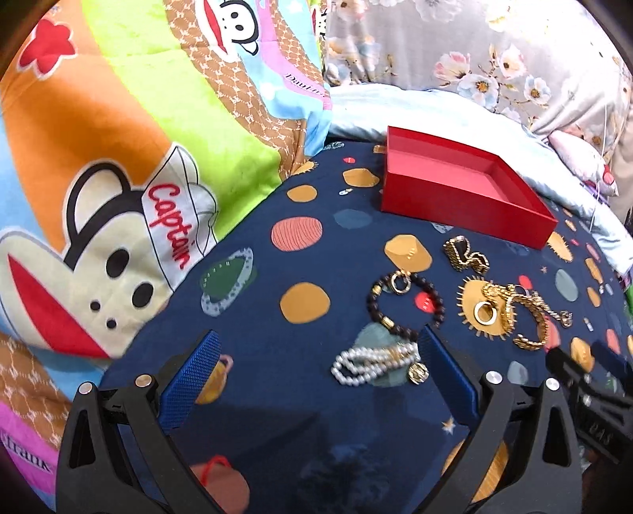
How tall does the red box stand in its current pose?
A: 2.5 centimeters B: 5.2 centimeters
B
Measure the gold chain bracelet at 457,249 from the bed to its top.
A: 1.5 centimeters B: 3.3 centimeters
A
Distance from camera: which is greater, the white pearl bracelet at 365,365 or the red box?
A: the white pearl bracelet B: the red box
B
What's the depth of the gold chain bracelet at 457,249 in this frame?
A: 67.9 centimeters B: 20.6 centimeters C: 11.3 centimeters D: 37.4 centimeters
B
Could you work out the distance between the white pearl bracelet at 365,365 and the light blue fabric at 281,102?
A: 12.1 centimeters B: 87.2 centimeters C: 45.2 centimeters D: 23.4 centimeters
C
